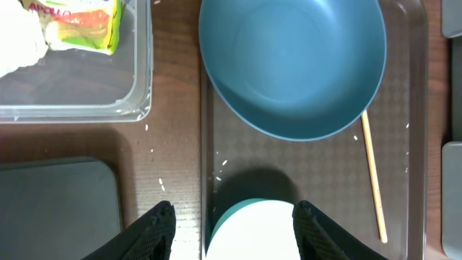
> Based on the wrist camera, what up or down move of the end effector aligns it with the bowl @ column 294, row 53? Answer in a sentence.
In the eye-in-hand camera, the up/down gap between the gripper's aim and the bowl @ column 294, row 53 is 0.032 m up.
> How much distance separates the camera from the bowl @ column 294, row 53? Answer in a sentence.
Relative to the camera, the bowl @ column 294, row 53 sits at a depth of 0.278 m.
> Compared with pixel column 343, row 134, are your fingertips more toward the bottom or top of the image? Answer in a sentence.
The fingertips are closer to the bottom edge than pixel column 343, row 134.
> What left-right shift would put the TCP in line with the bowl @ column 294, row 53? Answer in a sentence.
The lateral move that lines the hand up with the bowl @ column 294, row 53 is 0.074 m to the right.
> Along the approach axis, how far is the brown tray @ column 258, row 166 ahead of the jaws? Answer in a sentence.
The fingertips would draw level with the brown tray @ column 258, row 166 after a forward move of 0.155 m.
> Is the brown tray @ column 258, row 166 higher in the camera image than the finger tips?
Yes.
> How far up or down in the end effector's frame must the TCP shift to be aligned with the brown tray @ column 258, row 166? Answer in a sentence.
The up/down offset of the brown tray @ column 258, row 166 from the tool axis, in the gripper's own frame, is 0.085 m down.
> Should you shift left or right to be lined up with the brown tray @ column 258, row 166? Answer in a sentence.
To center on the brown tray @ column 258, row 166, the arm must translate right.
